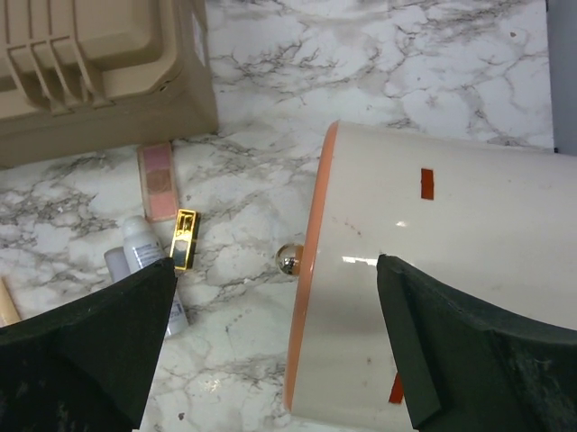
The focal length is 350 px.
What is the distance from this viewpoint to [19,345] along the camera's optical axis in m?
0.064

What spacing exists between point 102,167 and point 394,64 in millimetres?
419

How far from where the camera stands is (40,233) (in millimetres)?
485

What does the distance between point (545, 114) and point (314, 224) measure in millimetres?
407

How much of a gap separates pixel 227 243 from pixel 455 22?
1.358 ft

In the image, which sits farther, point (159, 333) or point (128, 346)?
point (159, 333)

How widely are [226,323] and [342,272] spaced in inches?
11.64

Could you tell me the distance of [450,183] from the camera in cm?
19.9

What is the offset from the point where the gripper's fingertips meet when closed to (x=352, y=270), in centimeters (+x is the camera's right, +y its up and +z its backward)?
(3.9, -0.8, -4.0)

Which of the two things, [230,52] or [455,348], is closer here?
[455,348]

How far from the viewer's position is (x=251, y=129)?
46.9cm

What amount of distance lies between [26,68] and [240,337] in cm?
34.5

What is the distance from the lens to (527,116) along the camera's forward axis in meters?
0.434

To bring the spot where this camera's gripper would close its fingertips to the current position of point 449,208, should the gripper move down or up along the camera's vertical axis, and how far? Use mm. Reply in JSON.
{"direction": "up", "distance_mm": 25}

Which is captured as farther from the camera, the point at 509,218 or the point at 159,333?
the point at 509,218

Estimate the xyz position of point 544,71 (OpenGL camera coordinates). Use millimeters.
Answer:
(318, 185, -438)

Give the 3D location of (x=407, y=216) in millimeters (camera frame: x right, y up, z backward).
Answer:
(63, 1, -192)

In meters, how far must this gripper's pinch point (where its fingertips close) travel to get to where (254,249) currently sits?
0.305

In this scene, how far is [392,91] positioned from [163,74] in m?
0.294

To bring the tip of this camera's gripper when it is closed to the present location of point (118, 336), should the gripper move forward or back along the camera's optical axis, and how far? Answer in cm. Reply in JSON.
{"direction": "back", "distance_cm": 5.0}

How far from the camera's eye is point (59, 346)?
74 millimetres

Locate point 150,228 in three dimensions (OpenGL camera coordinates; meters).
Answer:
(-0.179, -0.012, -0.446)

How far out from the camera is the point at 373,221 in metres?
0.192

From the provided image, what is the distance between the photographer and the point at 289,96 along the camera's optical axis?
0.469 m

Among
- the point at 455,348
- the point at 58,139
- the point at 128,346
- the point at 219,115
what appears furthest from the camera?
the point at 219,115

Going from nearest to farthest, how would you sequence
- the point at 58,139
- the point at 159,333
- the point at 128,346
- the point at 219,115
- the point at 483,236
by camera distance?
the point at 128,346 → the point at 159,333 → the point at 483,236 → the point at 58,139 → the point at 219,115

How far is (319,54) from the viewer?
47.1 cm
